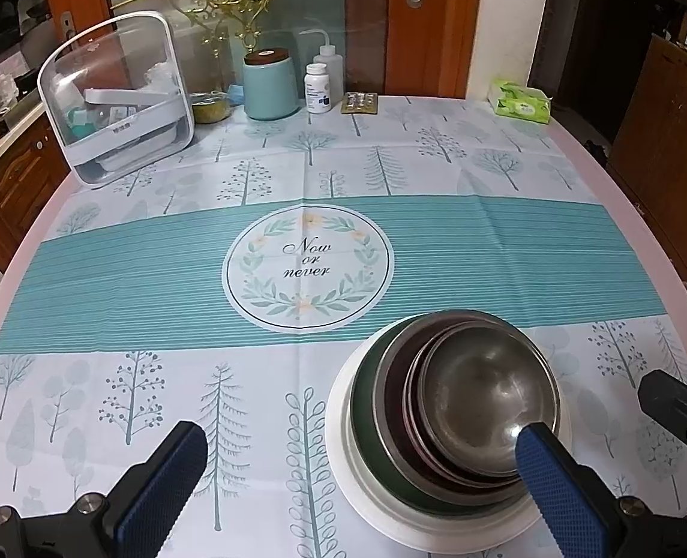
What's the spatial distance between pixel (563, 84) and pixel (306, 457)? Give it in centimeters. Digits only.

352.7

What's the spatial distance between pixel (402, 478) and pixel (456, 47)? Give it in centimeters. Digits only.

81.3

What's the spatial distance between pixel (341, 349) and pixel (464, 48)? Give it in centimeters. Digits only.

71.4

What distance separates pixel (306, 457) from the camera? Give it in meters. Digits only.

0.287

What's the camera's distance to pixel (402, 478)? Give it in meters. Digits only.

0.226

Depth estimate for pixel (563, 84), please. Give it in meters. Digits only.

2.513

